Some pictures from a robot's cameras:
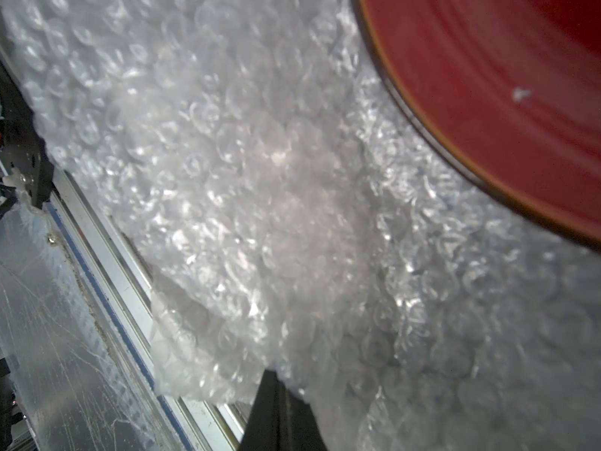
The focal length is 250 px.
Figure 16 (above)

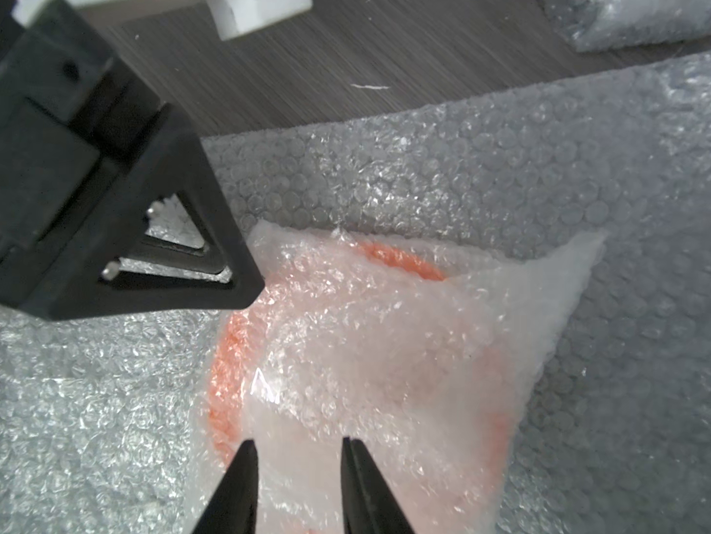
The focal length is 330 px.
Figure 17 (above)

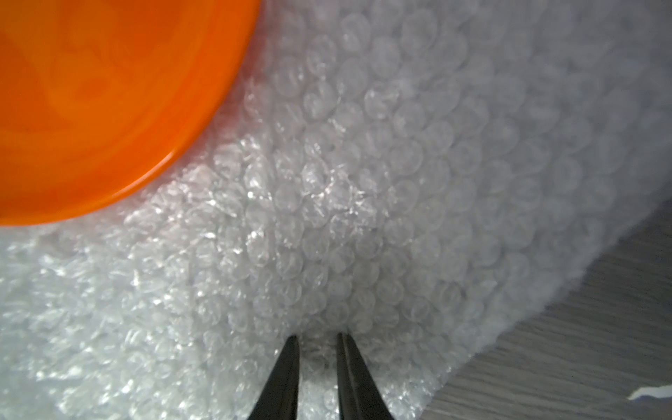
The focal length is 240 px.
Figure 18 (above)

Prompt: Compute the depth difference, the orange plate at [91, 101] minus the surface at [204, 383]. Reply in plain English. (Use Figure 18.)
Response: Depth difference is -0.026 metres.

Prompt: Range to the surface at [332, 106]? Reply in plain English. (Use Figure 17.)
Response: Around 0.207 metres.

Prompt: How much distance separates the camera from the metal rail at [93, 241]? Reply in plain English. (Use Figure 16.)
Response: 0.195 metres or so.

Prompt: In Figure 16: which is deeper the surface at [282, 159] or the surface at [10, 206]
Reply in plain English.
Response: The surface at [10, 206] is further.

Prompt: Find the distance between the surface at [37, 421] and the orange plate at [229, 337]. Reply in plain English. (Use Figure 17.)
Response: Around 0.126 metres, point to point.

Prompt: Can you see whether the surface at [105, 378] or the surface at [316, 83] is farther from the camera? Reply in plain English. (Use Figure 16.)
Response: The surface at [105, 378], I'd say.

